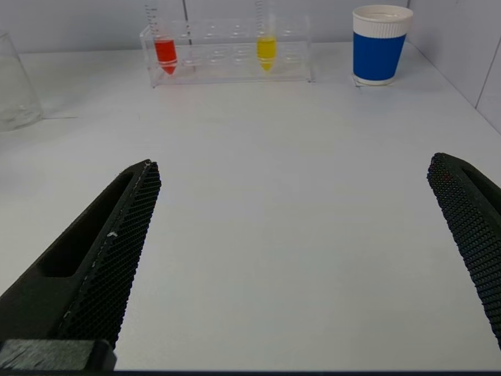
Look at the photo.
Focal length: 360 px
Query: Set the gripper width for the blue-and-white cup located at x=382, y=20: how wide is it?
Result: Around 6.3cm.
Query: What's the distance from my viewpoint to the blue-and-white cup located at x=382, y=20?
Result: Around 44.3cm.
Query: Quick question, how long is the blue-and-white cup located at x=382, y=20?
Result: Around 10.7cm.
